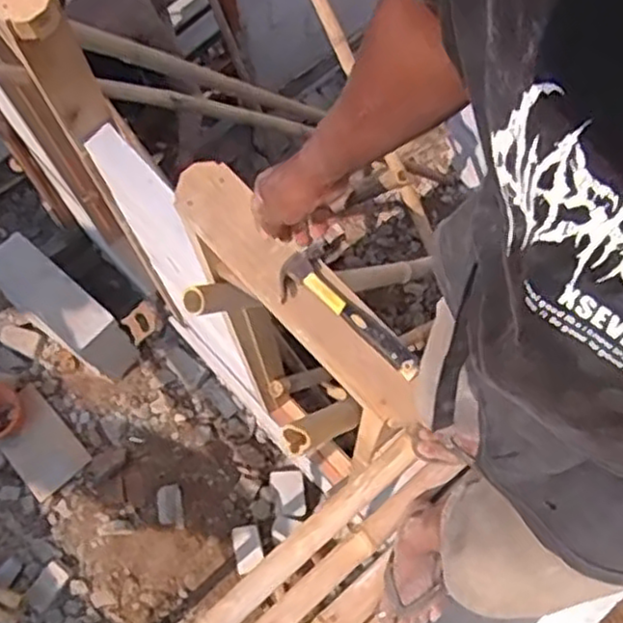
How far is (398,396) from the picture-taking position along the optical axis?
3.468ft

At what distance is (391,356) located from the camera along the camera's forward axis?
42.00 inches

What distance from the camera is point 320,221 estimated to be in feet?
2.600

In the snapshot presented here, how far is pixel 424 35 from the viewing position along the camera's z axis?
48.6 centimetres

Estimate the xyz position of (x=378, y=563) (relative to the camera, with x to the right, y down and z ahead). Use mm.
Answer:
(122, 458, 1266)

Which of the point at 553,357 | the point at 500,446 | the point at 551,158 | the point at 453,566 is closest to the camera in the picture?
the point at 551,158

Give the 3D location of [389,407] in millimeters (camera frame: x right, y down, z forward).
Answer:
(116, 143, 1058)

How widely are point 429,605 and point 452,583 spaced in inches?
17.22

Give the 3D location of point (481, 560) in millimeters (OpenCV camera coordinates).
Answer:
(181, 265, 740)

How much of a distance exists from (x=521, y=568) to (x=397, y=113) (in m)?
0.432

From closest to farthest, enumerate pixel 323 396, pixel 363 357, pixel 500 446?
1. pixel 500 446
2. pixel 363 357
3. pixel 323 396

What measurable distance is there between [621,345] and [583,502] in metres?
0.285

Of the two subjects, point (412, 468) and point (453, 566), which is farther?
point (412, 468)

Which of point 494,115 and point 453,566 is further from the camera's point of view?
point 453,566

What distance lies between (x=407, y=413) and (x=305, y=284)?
251 millimetres

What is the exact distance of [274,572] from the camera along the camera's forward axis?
1.257m

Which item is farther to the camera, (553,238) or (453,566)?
(453,566)

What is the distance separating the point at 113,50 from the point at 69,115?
0.674 metres

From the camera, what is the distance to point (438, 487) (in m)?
1.320

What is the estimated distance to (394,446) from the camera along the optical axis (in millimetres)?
1352

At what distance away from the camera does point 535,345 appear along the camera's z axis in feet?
1.059

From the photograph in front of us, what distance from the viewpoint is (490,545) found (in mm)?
737

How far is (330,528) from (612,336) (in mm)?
1089
